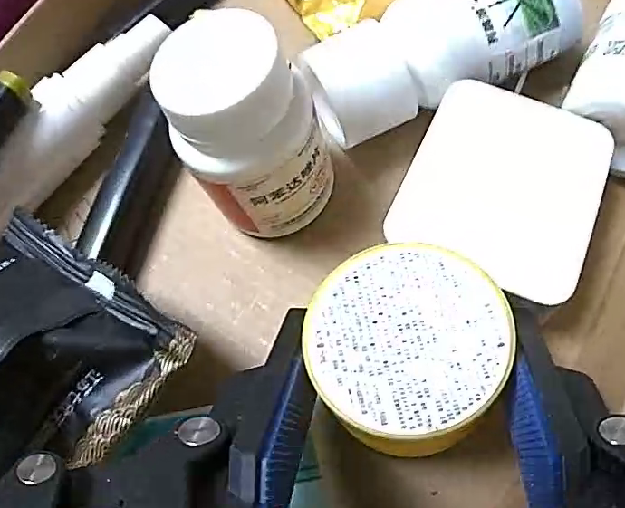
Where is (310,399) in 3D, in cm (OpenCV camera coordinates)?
(-0.1, 2.8, 10.6)

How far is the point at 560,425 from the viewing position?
7.7cm

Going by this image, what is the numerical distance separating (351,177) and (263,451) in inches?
3.64

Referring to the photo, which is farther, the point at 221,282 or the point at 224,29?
the point at 221,282

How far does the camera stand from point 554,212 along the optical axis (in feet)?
0.374

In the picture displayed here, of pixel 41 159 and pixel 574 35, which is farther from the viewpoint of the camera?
pixel 41 159

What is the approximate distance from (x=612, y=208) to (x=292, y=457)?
0.348ft

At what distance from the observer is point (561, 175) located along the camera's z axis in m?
0.115

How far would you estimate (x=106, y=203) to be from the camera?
154 millimetres

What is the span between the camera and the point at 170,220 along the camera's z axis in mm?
164

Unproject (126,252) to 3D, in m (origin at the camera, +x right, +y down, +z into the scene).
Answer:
(-0.054, 0.000, 0.156)

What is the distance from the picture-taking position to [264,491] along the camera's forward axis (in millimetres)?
75

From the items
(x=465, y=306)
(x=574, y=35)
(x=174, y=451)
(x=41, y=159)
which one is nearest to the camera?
(x=174, y=451)

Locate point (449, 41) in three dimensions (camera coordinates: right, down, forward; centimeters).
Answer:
(3.3, -5.3, 12.9)

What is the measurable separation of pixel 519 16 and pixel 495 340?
0.279 feet

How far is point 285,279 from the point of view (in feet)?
0.492

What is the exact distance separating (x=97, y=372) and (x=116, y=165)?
70 millimetres

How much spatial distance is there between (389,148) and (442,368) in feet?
0.253

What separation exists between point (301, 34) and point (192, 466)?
0.146 meters

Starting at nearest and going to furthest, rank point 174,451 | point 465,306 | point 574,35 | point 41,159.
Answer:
1. point 174,451
2. point 465,306
3. point 574,35
4. point 41,159

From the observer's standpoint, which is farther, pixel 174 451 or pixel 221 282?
pixel 221 282

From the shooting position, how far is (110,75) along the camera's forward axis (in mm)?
163

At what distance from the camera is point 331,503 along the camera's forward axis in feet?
0.407
